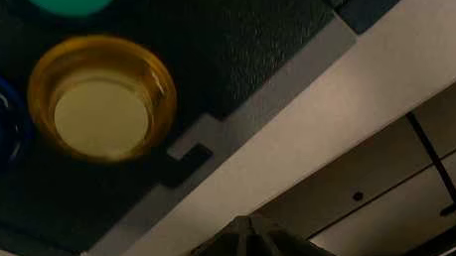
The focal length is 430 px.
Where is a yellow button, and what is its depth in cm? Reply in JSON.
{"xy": [100, 94], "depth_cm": 8.8}
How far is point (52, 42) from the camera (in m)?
0.086
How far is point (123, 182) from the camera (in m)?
0.113
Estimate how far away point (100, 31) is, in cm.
8.6
